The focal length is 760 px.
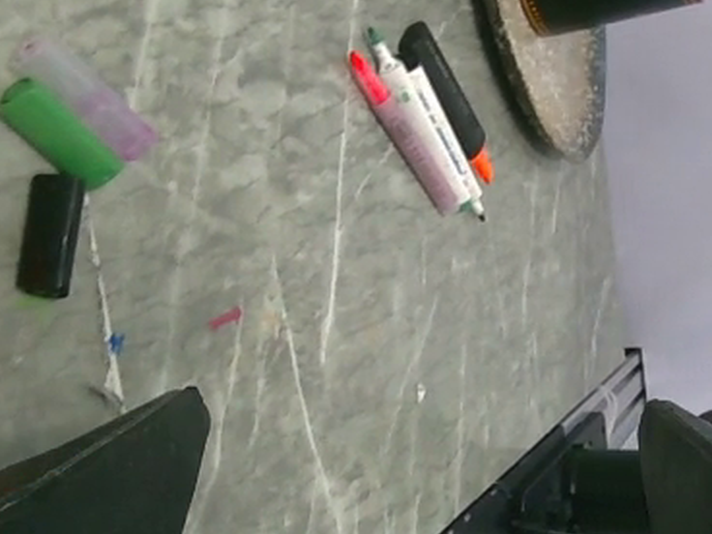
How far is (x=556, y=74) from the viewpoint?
0.574 metres

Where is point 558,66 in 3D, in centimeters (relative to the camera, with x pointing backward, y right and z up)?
(-58.0, 15.6, 15.4)

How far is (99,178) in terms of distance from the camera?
0.700 feet

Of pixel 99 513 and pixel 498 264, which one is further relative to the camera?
pixel 498 264

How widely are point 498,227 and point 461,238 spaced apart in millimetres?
56

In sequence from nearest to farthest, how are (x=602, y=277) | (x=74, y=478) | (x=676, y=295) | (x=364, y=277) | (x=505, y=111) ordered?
(x=74, y=478) < (x=364, y=277) < (x=505, y=111) < (x=602, y=277) < (x=676, y=295)

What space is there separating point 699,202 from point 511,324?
0.359m

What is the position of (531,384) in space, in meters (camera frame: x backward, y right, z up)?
(-0.494, 0.117, -0.078)

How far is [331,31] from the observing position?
33.3 cm

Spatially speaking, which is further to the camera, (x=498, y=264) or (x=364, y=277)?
(x=498, y=264)

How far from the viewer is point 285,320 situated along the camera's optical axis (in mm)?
287

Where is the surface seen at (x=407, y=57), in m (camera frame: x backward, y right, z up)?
(-0.377, 0.026, 0.102)

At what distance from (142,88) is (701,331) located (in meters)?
0.654

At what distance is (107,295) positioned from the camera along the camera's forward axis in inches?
8.75

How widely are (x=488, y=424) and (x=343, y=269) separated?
0.542ft

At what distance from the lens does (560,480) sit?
49.5 centimetres

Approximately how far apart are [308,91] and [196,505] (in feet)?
0.541

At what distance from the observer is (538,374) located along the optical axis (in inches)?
20.09

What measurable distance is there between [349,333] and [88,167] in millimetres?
140

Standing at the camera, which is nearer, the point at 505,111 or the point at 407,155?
the point at 407,155

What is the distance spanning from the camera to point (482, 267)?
44.4 cm

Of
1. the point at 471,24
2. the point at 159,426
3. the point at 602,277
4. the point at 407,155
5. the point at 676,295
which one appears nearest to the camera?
the point at 159,426

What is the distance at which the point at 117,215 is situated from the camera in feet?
0.748
